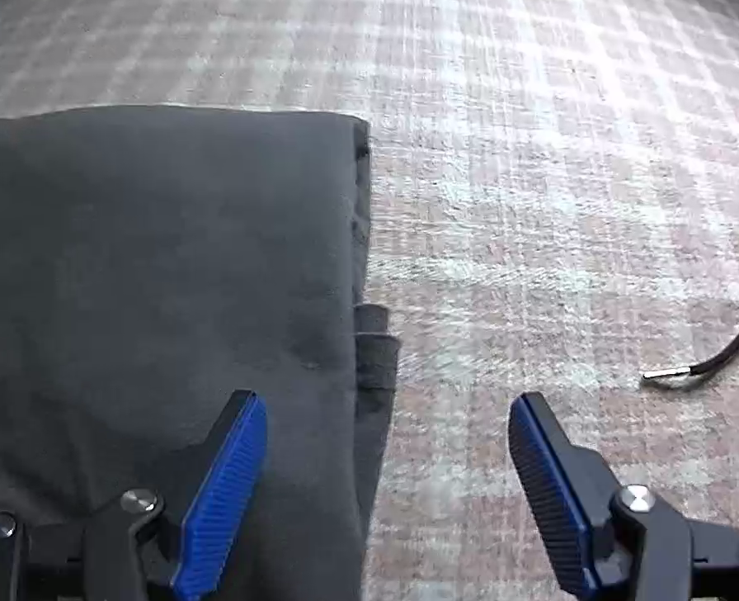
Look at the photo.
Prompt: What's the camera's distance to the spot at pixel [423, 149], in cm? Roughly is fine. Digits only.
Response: 23

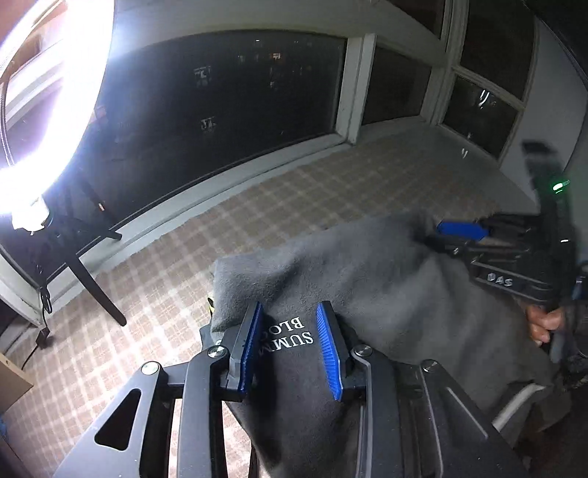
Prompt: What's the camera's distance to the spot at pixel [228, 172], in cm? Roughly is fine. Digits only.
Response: 44

